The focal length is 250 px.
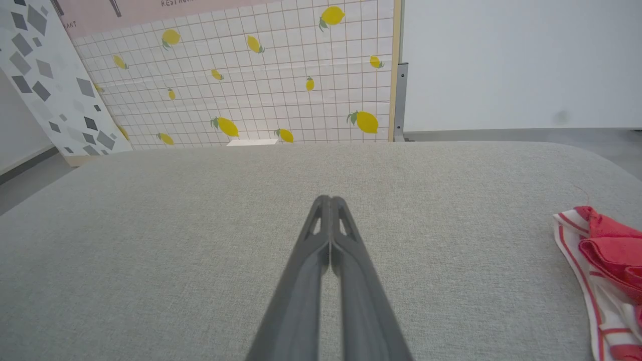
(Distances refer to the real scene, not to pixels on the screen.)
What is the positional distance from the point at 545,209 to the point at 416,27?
0.868 m

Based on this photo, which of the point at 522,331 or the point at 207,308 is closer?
the point at 522,331

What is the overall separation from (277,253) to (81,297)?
0.705 feet

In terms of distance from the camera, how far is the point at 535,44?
870mm

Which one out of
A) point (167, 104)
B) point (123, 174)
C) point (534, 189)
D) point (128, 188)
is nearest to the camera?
point (534, 189)

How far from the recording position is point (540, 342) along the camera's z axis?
0.580ft

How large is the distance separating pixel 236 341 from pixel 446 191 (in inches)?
11.25

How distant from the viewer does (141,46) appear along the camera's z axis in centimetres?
91.9

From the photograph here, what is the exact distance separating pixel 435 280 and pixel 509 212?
13.6cm

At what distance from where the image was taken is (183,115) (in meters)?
1.070

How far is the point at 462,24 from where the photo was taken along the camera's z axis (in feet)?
2.878

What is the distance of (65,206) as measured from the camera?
1.302 feet

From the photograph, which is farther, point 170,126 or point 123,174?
point 170,126

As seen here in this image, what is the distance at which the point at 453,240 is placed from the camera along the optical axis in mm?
254

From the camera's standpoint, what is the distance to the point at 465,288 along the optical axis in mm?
214

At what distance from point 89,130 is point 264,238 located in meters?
1.491

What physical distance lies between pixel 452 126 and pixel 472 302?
3.444ft

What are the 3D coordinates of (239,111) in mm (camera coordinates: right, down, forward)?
(-337, -280, 1016)

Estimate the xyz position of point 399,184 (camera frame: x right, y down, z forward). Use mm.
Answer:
(107, 6, 343)

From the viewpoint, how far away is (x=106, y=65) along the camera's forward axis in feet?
3.239

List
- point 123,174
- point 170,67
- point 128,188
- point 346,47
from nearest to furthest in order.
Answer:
point 128,188 < point 123,174 < point 346,47 < point 170,67

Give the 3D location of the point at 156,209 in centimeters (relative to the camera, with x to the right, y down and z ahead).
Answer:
(-23.8, 4.3, 35.2)

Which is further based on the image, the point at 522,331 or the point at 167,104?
the point at 167,104
